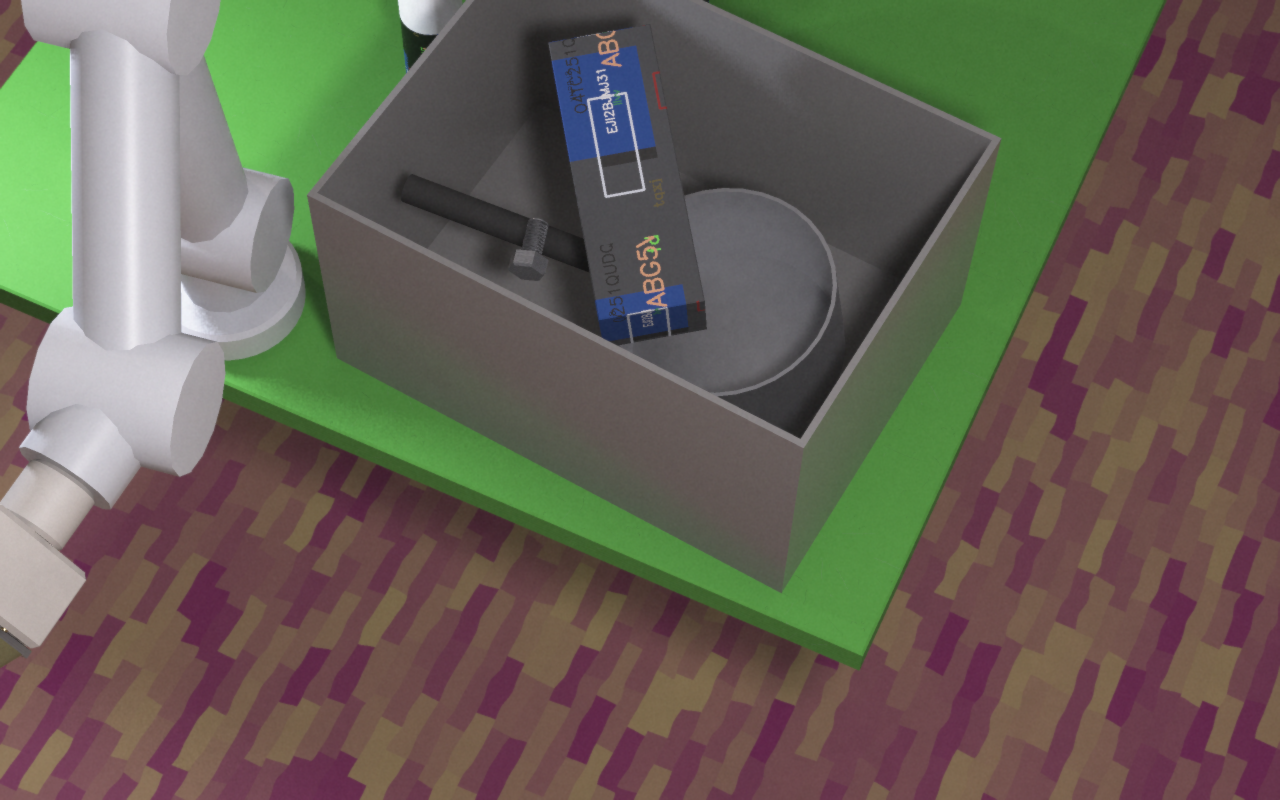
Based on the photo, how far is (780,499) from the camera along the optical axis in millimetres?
1627

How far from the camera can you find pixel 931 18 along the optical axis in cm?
202.7

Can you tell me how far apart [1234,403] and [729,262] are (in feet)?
3.439

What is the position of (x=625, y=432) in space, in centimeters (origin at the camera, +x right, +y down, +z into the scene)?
(-1.0, 2.3, 167.4)

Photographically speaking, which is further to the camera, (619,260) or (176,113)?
(619,260)

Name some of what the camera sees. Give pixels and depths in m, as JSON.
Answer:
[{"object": "bolt", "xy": [531, 252], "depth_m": 1.686}]

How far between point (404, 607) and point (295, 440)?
243 mm

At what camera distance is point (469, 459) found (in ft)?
5.895

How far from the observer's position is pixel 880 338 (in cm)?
162.1

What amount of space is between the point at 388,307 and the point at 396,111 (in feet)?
0.472

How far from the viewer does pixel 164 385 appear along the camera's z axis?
1465mm

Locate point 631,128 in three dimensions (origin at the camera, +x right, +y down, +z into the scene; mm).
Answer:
(-6, -193, 1664)

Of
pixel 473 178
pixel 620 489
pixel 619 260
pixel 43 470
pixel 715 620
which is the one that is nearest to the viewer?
pixel 43 470

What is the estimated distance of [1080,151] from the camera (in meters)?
1.956

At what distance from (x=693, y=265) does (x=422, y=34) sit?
389mm

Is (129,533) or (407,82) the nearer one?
(407,82)

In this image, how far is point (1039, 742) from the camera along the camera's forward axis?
2430mm

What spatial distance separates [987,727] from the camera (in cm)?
243.8
